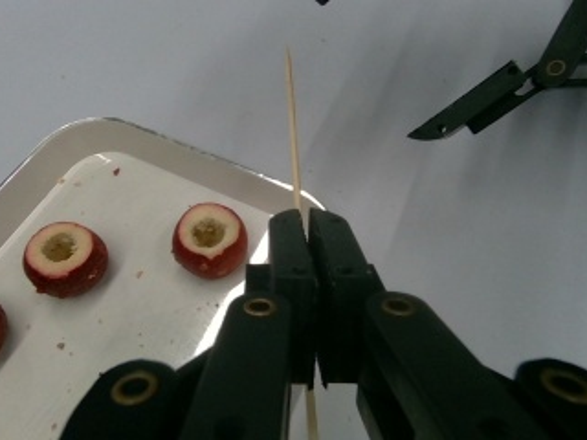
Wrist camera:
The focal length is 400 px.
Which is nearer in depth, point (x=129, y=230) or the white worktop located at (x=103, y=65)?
Point (x=129, y=230).
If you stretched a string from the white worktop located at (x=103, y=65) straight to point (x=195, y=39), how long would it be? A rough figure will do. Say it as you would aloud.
Six centimetres.
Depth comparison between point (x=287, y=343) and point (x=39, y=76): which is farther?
Point (x=39, y=76).
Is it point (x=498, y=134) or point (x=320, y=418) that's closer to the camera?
Point (x=320, y=418).
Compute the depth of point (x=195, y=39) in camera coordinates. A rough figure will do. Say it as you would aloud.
Twenty-five centimetres.
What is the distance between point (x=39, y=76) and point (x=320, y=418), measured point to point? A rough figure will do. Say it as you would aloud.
Twenty-four centimetres.
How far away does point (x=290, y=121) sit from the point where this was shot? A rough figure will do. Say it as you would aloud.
Twenty-one centimetres.
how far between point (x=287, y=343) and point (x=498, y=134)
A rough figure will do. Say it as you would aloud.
Twenty centimetres.
